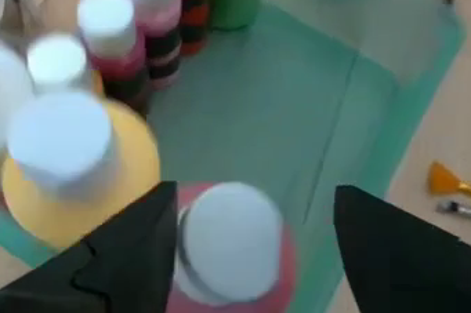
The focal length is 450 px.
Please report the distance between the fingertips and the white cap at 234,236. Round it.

1 cm

